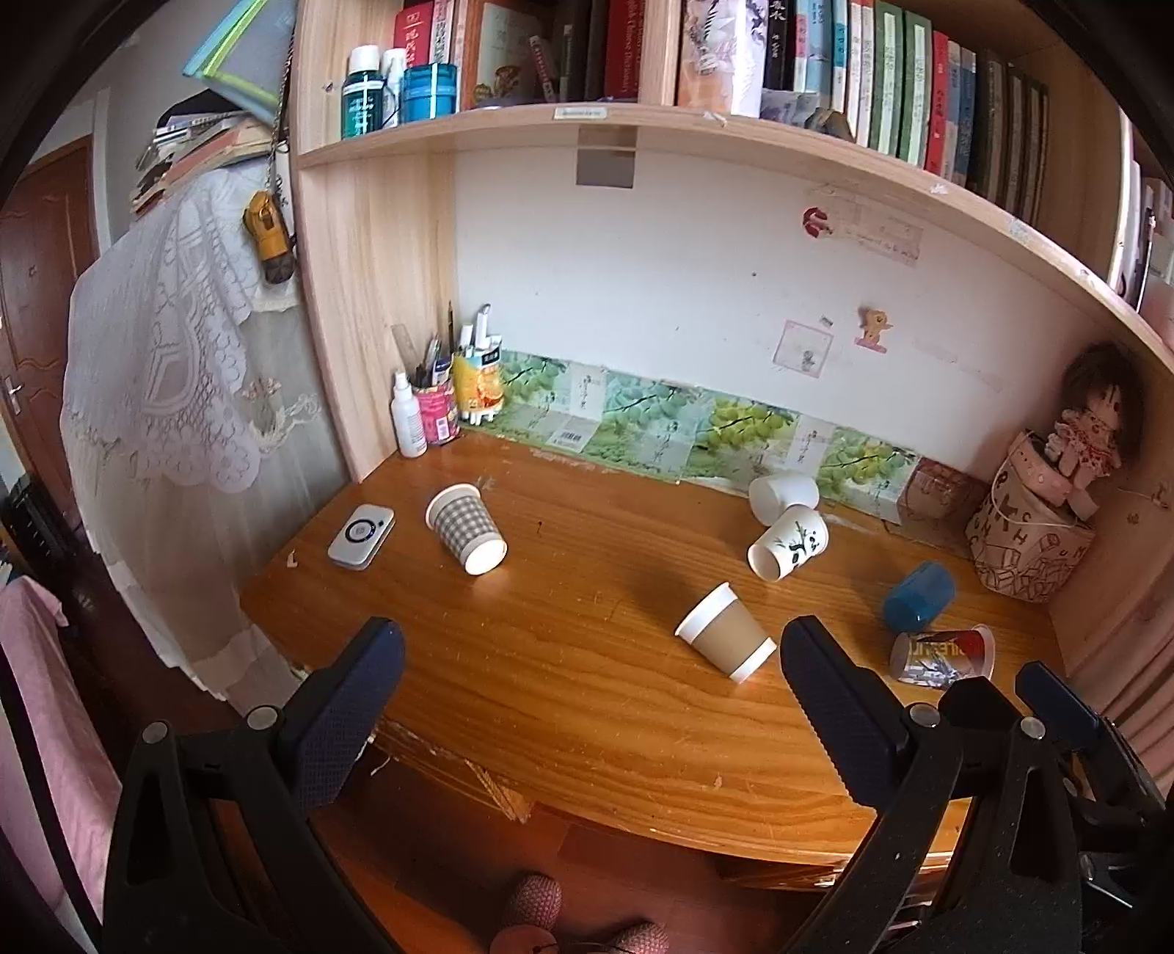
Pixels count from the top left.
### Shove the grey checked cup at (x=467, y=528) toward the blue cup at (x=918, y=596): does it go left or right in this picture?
Right.

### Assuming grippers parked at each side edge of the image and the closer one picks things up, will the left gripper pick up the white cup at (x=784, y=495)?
No.

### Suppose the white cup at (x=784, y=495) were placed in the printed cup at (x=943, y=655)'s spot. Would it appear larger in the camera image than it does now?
Yes.

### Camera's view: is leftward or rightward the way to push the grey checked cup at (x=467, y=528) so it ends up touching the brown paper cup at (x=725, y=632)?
Rightward.

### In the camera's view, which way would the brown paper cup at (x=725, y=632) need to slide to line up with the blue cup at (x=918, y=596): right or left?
Right.

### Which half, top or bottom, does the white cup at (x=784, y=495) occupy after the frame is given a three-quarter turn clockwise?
Top.

